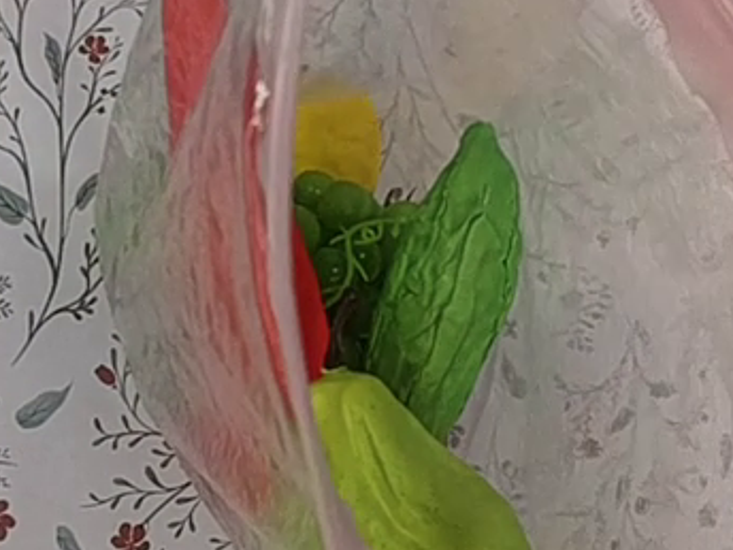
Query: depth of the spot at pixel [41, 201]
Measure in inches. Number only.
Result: 12.7
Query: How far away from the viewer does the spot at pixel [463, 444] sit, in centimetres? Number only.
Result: 36.9
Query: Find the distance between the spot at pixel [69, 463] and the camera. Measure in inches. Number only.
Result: 11.9
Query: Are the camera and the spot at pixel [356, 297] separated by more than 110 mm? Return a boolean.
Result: true
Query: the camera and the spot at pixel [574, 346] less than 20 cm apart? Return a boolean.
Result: false
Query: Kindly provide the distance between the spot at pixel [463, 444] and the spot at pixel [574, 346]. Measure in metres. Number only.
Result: 0.091
